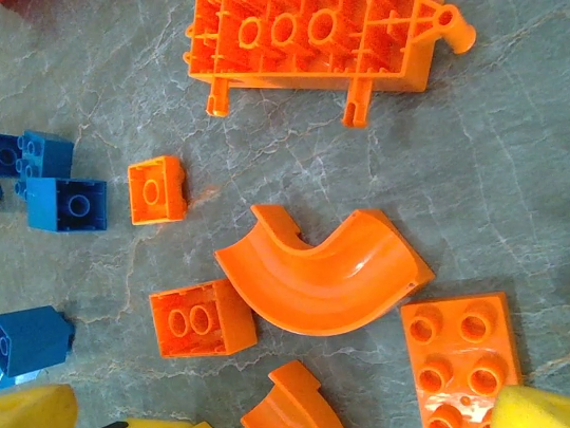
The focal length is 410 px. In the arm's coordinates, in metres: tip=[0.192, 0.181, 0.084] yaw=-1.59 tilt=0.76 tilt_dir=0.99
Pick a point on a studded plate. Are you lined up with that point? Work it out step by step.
Studded plate: at (464, 370)
Going straight down, the gripper lands at: (407, 336)
Offset right in the picture ≈ 0.022 m
Offset up in the picture ≈ -0.005 m
Picture right, in the arm's axes = (cos(yaw), sin(yaw)) = (cos(-1.59), sin(-1.59)) = (-0.019, -1.000)
Picture up, in the arm's axes = (-sin(yaw), cos(yaw)) = (1.000, -0.019)
Move = offset right × picture right + offset up × picture up = 0.022 × (-0.019, -1.000) + (-0.005) × (1.000, -0.019) = (-0.005, -0.022) m
Goal = tip + move = (0.192, 0.181) + (-0.005, -0.022) = (0.187, 0.159) m
Distance to move = √((-0.005)² + (-0.022)²) = 0.023 m
Lined up (within 0.02 m)? 0.023 ≥ 0.02, so no
